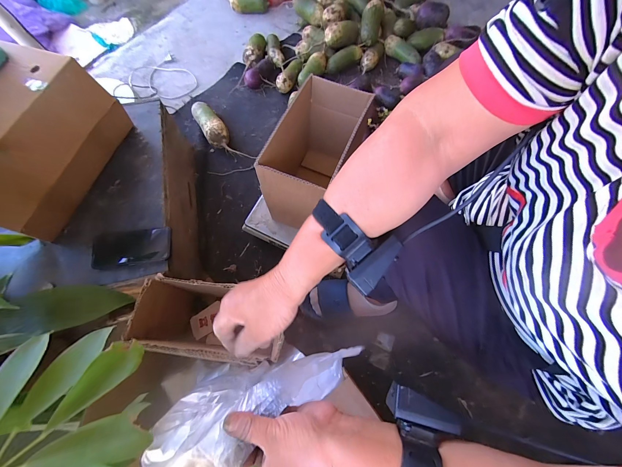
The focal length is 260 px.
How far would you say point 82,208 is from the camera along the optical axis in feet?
2.009

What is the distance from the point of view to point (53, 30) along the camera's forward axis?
1035 millimetres

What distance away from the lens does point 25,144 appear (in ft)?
1.587

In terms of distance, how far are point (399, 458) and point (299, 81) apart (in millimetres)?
1024

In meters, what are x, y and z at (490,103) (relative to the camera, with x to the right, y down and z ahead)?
(0.152, -0.110, 0.223)

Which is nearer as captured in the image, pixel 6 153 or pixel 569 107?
pixel 569 107

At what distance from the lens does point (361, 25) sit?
0.947 m

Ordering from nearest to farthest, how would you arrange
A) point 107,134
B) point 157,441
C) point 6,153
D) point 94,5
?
point 157,441, point 6,153, point 107,134, point 94,5

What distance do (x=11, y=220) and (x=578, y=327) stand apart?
0.827 m

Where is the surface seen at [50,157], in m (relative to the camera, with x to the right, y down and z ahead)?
(-0.519, -0.150, 0.525)

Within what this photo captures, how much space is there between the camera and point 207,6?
1.106 meters

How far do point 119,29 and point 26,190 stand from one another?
0.969 metres

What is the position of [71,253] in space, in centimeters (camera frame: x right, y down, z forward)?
(-52.5, 4.3, 57.9)

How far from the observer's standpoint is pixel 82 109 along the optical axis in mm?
560

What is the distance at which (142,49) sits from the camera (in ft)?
3.290

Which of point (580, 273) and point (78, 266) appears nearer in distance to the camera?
point (580, 273)

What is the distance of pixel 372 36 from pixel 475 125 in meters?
0.925

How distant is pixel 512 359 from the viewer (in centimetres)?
33.9

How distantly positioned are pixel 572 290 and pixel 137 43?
141.9 centimetres

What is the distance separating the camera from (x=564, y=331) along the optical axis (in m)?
0.209

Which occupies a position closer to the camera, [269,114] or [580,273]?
[580,273]

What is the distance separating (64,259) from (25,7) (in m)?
1.066

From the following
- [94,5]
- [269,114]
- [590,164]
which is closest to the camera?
[590,164]
